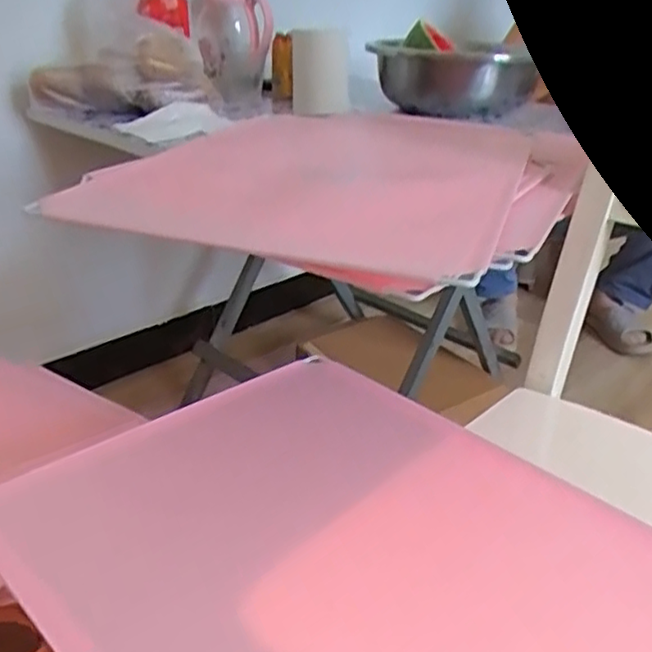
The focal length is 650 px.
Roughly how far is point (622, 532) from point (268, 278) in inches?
46.18

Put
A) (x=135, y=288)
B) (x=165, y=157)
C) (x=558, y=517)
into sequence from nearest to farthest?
(x=558, y=517)
(x=165, y=157)
(x=135, y=288)

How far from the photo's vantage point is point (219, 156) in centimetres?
72.8

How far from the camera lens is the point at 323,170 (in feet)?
2.228

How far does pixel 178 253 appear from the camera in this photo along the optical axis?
41.66 inches

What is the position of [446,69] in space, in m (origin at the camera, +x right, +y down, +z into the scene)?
(0.204, -0.434, 1.104)

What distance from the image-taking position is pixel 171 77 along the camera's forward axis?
974 mm

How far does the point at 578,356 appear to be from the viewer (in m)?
1.661

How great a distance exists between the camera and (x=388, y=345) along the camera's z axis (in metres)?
1.525

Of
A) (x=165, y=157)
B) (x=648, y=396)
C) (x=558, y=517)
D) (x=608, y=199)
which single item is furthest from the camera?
(x=648, y=396)

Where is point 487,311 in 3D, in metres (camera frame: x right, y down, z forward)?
(0.409, -0.036, 1.651)

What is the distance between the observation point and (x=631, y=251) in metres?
1.625

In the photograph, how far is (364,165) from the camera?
69.1 centimetres

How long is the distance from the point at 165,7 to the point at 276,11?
212mm

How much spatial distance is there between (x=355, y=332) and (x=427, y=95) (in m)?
0.547

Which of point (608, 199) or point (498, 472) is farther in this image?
point (608, 199)

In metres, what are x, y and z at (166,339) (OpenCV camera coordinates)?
(-0.352, 0.030, 1.441)

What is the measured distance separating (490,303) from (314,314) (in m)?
0.448

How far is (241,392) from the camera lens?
1.942 feet

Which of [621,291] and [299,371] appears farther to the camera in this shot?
[621,291]

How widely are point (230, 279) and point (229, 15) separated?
1.741 feet

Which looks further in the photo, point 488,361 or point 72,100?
point 488,361

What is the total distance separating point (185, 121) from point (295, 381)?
1.731 feet
